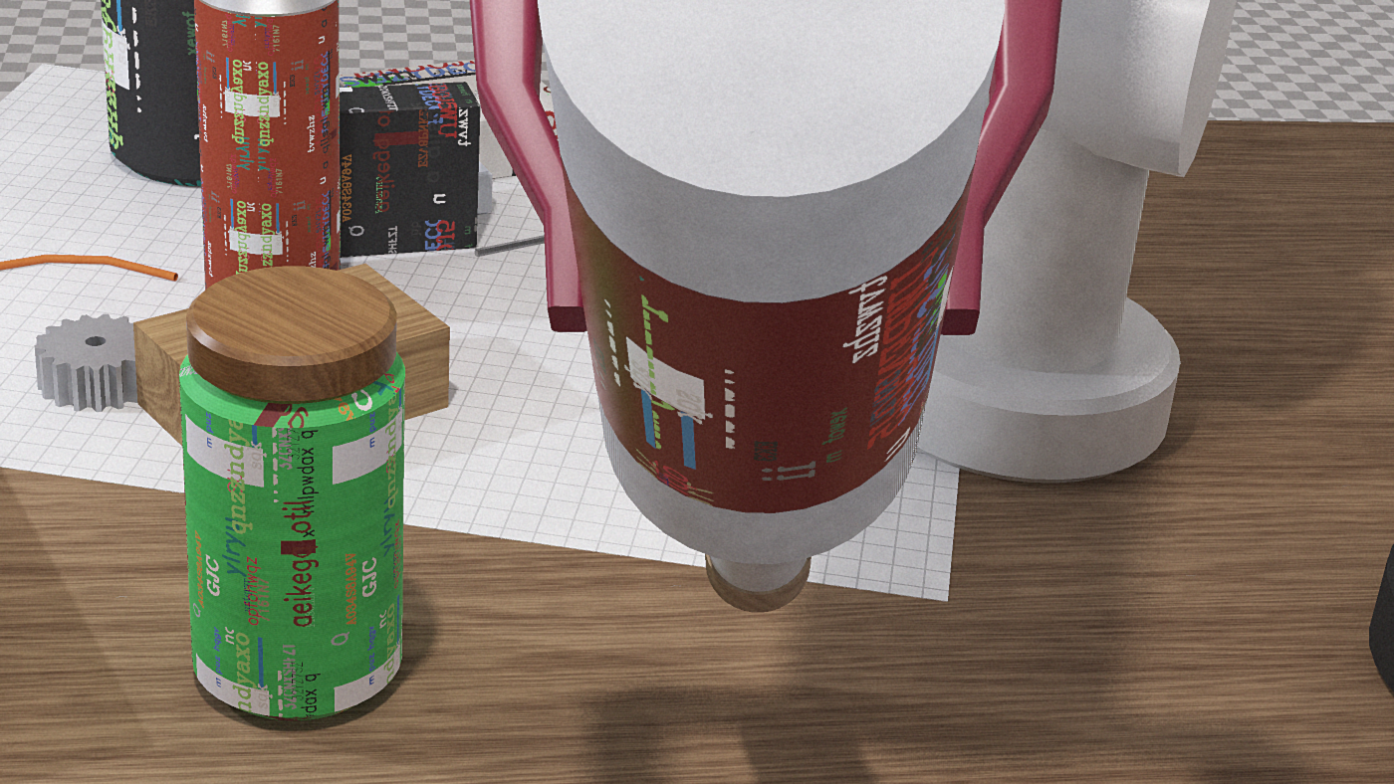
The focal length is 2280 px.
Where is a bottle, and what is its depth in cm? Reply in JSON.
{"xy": [766, 254], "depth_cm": 37.6}
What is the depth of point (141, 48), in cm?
96.5
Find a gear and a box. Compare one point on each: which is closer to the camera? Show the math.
Gear: pixel (88, 363), depth ≈ 82.2 cm
Box: pixel (408, 168), depth ≈ 93.8 cm
Depths: 82.2 < 93.8
Answer: gear
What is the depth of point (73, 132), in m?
1.040
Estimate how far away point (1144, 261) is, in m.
1.004
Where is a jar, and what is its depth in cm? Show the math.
Position in the image: (294, 490)
Edge pixels: (292, 266), (292, 719)
Size in the image = 719 − 266 = 453 px
Physical size ≈ 13.4 cm
Distance = focal length × physical size / size in the image = 2280 × 13.4 / 453 = 67.4 cm
